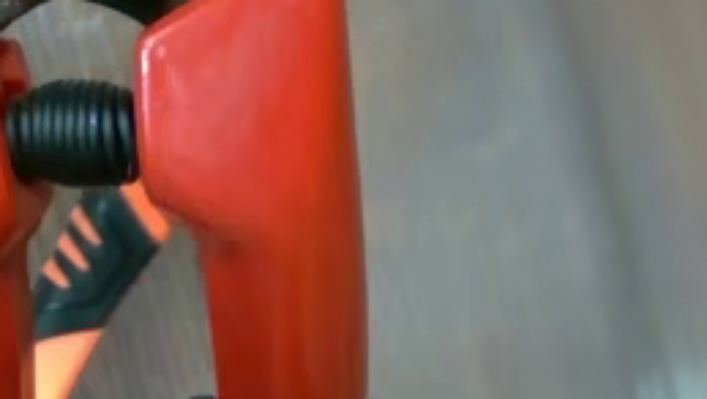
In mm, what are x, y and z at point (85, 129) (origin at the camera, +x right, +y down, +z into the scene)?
(-23, -6, 75)

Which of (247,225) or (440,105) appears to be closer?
(247,225)

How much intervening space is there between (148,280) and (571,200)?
0.087 meters

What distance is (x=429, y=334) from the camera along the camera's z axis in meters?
0.184

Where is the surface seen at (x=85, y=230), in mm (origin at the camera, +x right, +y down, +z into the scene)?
(-45, 5, 146)

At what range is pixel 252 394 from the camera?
0.254 ft

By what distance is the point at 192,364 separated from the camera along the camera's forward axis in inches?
6.89

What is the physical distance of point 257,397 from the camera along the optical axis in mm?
77

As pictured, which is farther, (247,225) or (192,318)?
(192,318)

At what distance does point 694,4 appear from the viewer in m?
0.188

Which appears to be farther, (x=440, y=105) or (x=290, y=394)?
(x=440, y=105)

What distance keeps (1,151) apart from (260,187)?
2.3 centimetres

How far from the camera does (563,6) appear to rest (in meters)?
0.182

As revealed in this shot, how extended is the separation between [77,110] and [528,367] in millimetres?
136

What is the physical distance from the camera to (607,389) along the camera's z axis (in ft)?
0.637

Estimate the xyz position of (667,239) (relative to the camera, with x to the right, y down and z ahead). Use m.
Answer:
(0.066, 0.008, 0.193)

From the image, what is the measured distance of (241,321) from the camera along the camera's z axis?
0.076 metres

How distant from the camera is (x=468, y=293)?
0.607 ft

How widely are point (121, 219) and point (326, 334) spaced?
8.0cm

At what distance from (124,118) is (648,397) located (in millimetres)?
154

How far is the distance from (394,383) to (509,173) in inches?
1.91
